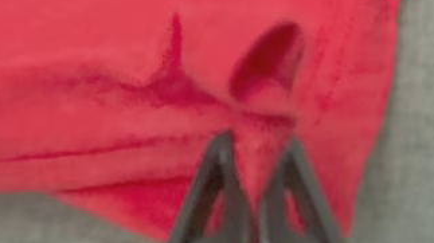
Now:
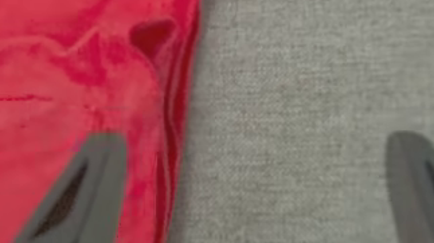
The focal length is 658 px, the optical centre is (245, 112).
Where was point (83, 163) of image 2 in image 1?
on the gripper
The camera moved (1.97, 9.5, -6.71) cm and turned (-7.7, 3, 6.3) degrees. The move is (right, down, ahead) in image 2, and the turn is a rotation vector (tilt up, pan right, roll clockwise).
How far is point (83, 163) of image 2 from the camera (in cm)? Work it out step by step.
Match in image 1: it moves with the camera, so can't triangulate
Estimated depth ≈ 9.5 cm
